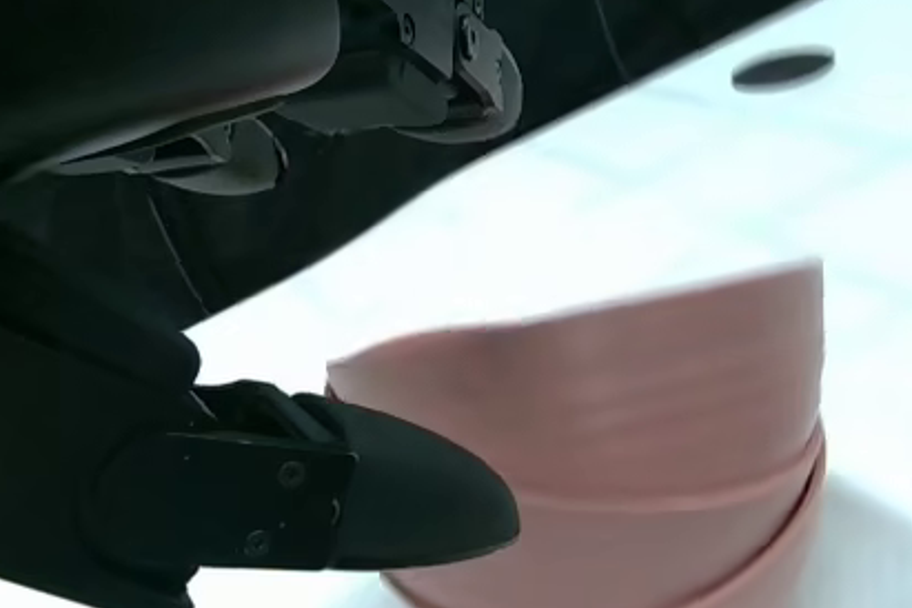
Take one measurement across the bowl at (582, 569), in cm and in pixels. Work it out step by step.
Real span ~ 9.1 cm
Opposite edges: (409, 595), (796, 507)
Span in the image = sqrt((796 - 409)**2 + (595 - 507)**2) = 397 px
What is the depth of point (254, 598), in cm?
31.0
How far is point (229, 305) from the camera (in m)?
0.795
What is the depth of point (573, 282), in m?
0.419
